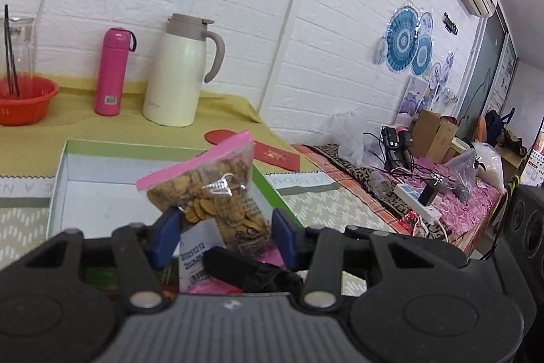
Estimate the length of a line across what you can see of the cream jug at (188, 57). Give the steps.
Actual size ≈ 26.4 cm
Edges: (164, 125), (203, 18)
Size in pixels = sqrt((203 - 164)^2 + (125 - 18)^2) = 114 px
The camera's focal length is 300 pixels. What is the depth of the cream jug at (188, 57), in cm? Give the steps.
Depth = focal length * actual size / size in pixels = 300 * 26.4 / 114 = 69.5 cm
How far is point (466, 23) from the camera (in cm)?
139.9
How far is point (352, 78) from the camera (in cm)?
108.4
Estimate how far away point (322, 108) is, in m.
1.08
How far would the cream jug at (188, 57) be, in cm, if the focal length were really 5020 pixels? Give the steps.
Depth = focal length * actual size / size in pixels = 5020 * 26.4 / 114 = 1162.5 cm
